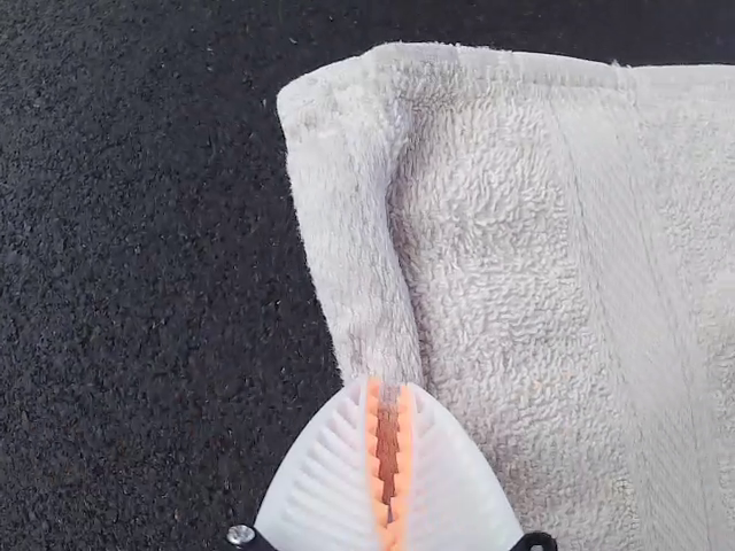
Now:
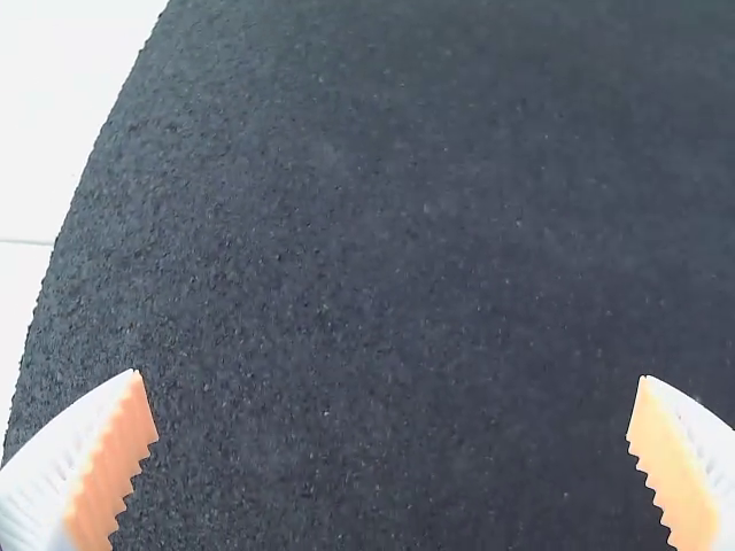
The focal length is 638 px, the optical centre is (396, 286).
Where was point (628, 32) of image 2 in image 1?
out of view
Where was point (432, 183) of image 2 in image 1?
[24, 292]
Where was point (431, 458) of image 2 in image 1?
out of view
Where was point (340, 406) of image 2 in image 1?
out of view
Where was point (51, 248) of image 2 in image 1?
out of view
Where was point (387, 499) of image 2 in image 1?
out of view
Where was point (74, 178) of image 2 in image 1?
out of view
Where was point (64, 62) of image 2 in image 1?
out of view
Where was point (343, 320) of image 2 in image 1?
out of view
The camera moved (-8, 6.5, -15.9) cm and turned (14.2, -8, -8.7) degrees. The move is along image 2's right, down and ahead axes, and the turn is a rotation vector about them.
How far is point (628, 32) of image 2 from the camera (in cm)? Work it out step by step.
In image 1: out of view, so can't triangulate
Estimated depth: about 35.5 cm
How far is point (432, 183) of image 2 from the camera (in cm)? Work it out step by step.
In image 1: (24, 292)
Lens distortion: too large to triangulate
Estimated depth: about 27.8 cm
